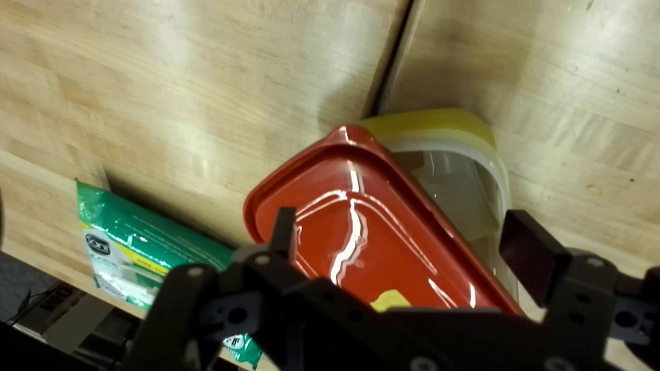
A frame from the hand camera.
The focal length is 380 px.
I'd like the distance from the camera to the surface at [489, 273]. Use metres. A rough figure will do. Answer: Looks like 0.20 m.
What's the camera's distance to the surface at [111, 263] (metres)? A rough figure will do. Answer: 0.41 m from the camera.
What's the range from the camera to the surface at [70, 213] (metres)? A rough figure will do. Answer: Roughly 0.46 m.
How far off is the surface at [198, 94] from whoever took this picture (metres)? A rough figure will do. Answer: Its depth is about 0.30 m.
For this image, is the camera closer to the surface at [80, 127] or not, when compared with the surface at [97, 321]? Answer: Yep
